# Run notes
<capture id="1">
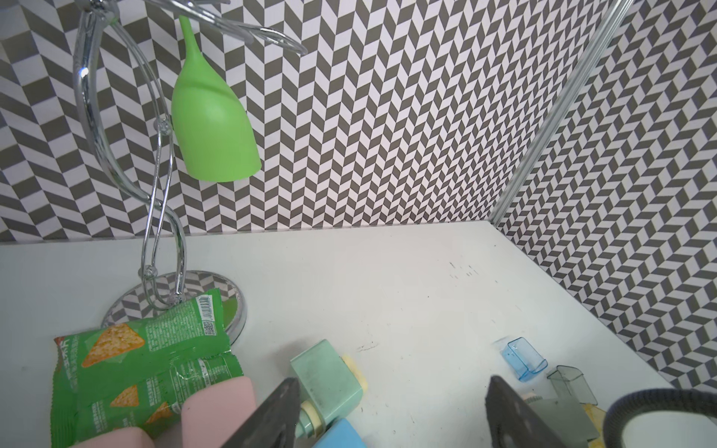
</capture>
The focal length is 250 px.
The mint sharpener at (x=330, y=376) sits 29.5 centimetres from the camera.
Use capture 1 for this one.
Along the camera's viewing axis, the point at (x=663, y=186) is 54.9 centimetres out.
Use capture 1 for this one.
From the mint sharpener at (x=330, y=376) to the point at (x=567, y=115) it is 84.5 centimetres.
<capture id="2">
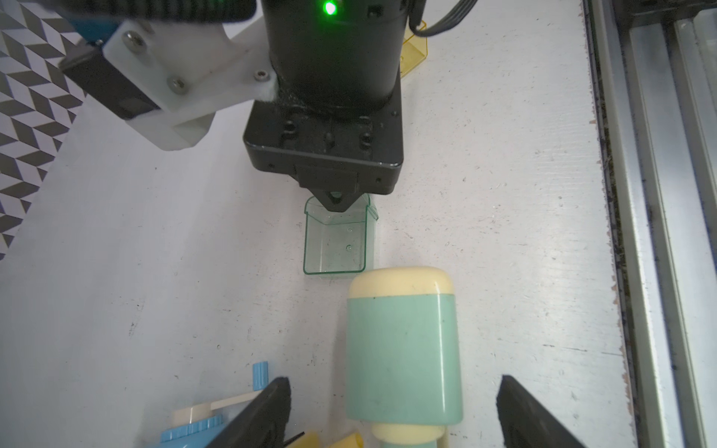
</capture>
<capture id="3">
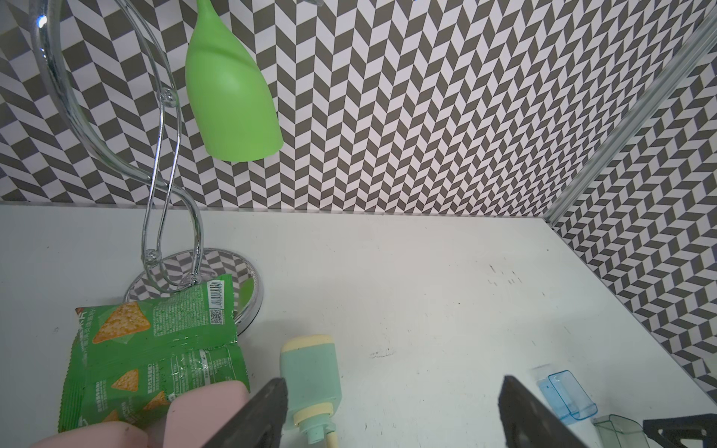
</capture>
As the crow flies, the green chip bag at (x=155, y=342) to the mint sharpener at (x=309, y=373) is 15.4 centimetres.
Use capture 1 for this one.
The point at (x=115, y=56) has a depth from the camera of 30.2 centimetres.
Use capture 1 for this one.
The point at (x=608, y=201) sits 63.7 centimetres from the camera.
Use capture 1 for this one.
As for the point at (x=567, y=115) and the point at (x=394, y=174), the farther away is the point at (x=567, y=115).
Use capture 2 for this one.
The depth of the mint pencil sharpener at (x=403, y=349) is 11.9 centimetres.
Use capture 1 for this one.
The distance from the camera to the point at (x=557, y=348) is 51.3 centimetres.
